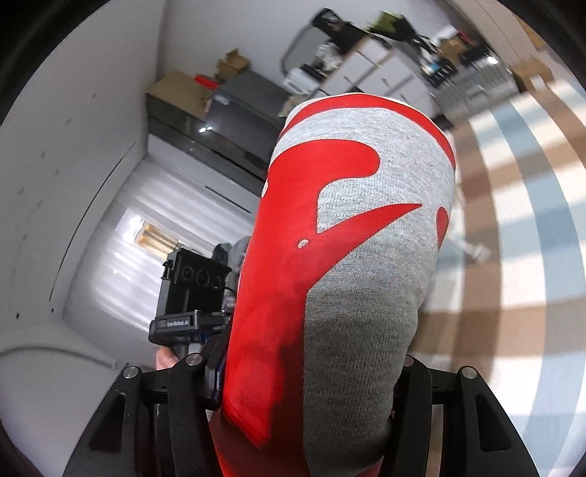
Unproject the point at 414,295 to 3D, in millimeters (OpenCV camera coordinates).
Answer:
(44, 20, 71)

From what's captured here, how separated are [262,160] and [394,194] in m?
2.24

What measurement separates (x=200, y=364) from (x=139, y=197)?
11.245ft

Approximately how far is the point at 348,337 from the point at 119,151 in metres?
3.19

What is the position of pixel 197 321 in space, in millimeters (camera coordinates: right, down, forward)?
(-81, 69, 172)

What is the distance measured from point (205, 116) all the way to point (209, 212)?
57.08 inches

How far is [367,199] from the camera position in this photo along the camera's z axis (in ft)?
0.25

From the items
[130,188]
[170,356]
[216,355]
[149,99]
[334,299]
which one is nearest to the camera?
[334,299]

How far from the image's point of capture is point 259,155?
2077 mm

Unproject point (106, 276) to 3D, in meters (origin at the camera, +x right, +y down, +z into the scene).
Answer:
(-2.618, 0.477, 2.363)

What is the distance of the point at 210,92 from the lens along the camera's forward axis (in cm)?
189.1

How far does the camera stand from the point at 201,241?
9.682 feet

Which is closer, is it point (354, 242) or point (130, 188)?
point (354, 242)

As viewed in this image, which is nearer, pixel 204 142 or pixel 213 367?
pixel 213 367

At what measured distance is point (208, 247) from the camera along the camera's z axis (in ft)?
9.76

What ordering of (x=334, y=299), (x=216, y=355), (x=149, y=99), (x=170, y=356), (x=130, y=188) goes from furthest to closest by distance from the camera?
(x=130, y=188) → (x=149, y=99) → (x=170, y=356) → (x=216, y=355) → (x=334, y=299)

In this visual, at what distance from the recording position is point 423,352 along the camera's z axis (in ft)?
0.81

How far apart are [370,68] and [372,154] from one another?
1420 millimetres

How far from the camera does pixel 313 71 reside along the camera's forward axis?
122.8 centimetres

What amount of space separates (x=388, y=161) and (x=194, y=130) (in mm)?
2567

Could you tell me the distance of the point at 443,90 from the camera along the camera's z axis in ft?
2.47

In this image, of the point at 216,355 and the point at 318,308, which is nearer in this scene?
the point at 318,308

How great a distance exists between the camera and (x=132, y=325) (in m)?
2.42
